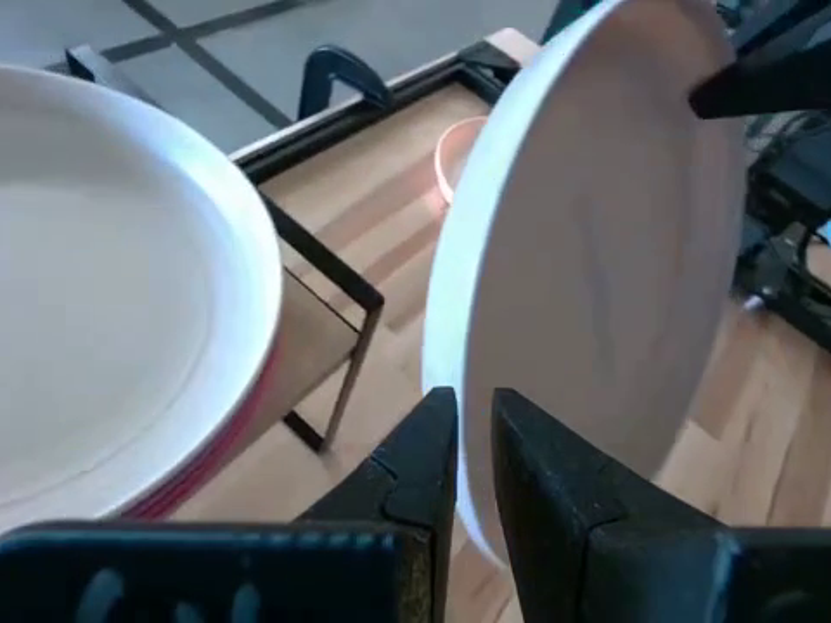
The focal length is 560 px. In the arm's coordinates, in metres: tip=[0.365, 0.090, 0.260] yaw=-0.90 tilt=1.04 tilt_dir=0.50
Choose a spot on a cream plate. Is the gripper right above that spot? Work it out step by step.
Cream plate: at (45, 295)
Going straight down, the gripper lands: below the image
Gap right in the image ≈ -0.128 m
Gap up in the image ≈ 0.076 m
Image right, in the arm's axes = (cos(yaw), sin(yaw)) = (cos(-0.90), sin(-0.90)) = (0.622, -0.783)
Image up, in the arm's axes = (-sin(yaw), cos(yaw)) = (0.783, 0.622)
Move = gap right × image right + gap up × image up = -0.128 × (0.622, -0.783) + 0.076 × (0.783, 0.622) = (-0.020, 0.147) m
Target = tip + move = (0.365, 0.090) + (-0.020, 0.147) = (0.345, 0.237) m
Distance to move = √((-0.020)² + 0.147²) = 0.148 m
Lined up (within 0.02 m)? 0.148 ≥ 0.02, so no
